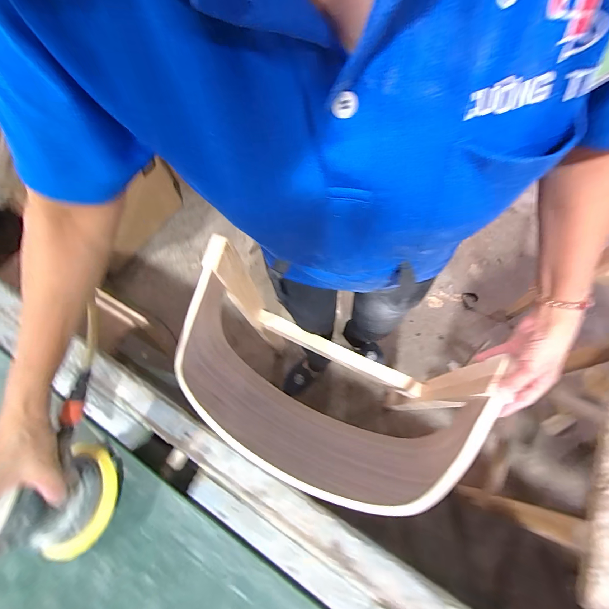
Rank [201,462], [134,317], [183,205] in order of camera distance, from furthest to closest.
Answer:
1. [183,205]
2. [134,317]
3. [201,462]

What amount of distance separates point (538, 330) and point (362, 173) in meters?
0.332

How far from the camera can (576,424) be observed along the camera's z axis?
88.7 cm

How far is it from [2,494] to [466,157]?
1.589 ft

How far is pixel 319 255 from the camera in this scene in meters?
0.265

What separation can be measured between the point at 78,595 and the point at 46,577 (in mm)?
47

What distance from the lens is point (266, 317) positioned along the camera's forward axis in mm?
757

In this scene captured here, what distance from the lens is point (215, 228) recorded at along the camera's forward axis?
4.715 ft

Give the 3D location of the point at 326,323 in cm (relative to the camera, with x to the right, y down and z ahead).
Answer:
(5.9, 5.0, 75.0)

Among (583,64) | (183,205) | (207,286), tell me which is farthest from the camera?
(183,205)

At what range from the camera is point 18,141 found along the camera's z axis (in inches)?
8.55

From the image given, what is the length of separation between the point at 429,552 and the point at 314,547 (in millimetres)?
789

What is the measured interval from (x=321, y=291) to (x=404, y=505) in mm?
363

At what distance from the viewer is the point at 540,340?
348 millimetres

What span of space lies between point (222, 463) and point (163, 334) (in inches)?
33.00

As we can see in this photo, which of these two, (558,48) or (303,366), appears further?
(303,366)

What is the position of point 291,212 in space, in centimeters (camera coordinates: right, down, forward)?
(-0.9, -6.8, 20.9)

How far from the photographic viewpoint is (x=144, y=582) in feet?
1.075

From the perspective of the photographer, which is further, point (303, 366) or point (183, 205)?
point (183, 205)

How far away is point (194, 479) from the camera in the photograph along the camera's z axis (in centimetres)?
38.0

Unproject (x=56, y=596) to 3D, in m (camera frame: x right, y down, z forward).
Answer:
(-0.289, 0.340, 0.328)

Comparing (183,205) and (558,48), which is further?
(183,205)

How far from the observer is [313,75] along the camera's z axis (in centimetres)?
14.0
